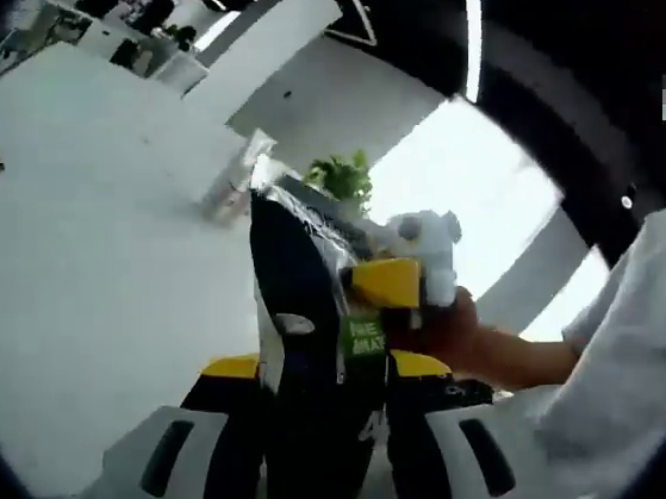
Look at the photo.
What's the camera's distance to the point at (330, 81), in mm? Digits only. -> 2882
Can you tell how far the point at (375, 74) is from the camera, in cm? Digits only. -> 270.4
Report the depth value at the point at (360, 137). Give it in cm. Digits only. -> 271.2
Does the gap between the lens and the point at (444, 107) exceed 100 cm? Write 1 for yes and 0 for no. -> 1
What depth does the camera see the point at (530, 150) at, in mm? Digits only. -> 2059
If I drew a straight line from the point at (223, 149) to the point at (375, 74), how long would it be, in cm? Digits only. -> 287.2
